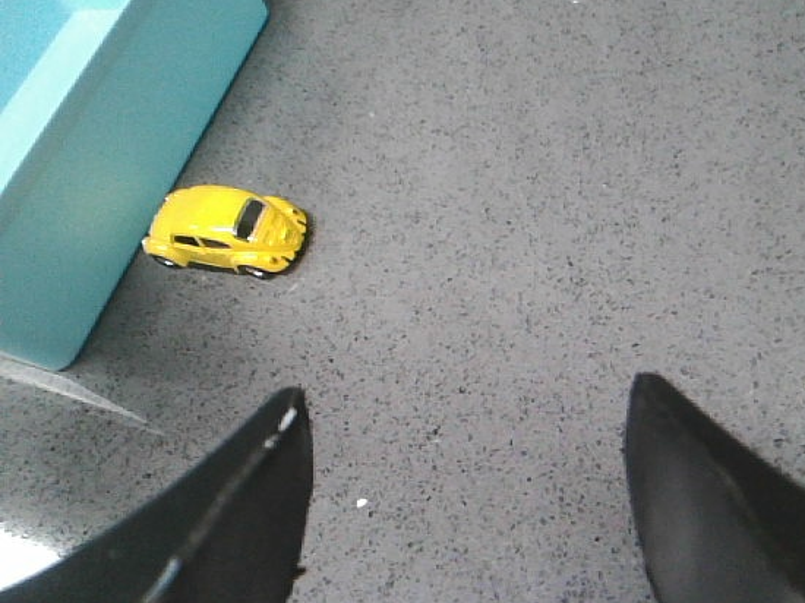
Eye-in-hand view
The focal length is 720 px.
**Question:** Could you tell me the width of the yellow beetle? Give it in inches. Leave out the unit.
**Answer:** 1.9

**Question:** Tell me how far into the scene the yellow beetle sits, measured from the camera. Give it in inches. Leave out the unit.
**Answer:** 16.1

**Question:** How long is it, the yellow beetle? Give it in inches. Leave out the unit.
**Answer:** 3.7

